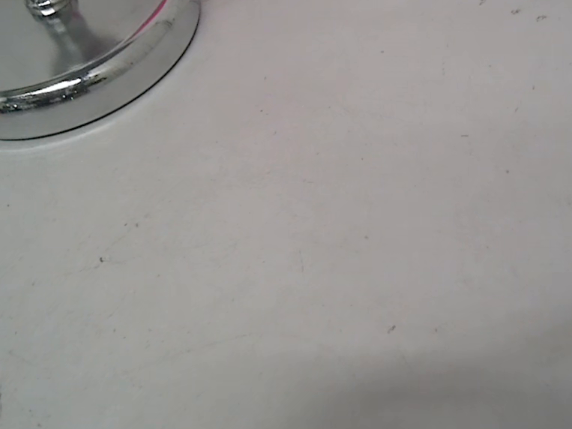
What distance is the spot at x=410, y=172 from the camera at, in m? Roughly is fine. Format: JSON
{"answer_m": 0.20}
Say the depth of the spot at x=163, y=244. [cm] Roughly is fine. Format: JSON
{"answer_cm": 21}
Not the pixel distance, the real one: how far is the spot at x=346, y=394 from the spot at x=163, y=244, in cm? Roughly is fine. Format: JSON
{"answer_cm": 9}
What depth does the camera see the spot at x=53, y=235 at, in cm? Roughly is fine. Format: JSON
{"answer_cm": 22}
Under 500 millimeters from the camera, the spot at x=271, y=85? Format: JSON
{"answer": true}
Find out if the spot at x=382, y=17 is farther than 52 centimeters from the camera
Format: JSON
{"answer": false}
